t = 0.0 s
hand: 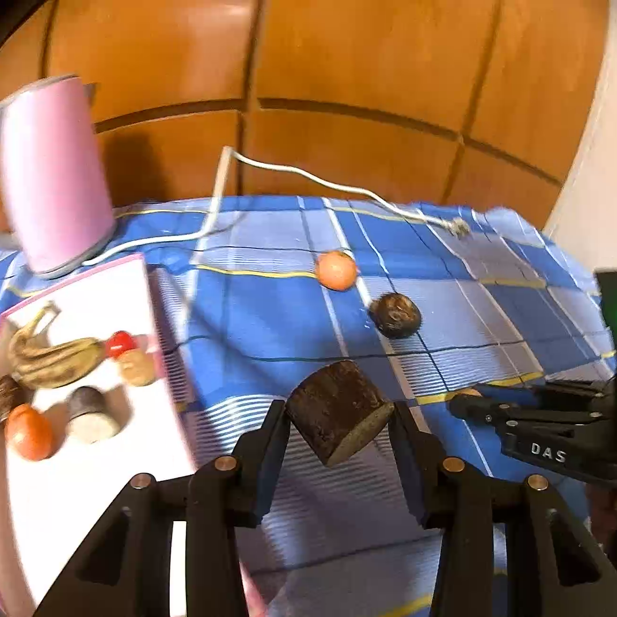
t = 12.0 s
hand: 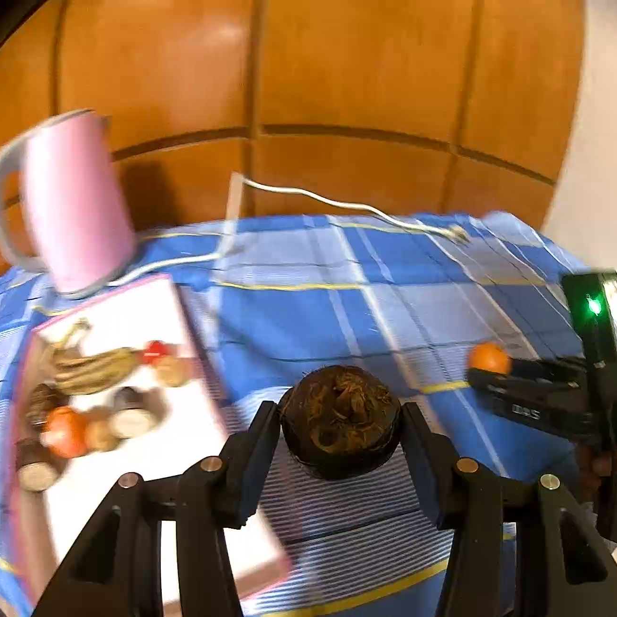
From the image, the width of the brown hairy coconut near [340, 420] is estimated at 44 millimeters.
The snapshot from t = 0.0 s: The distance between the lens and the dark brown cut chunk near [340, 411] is 104 millimeters.
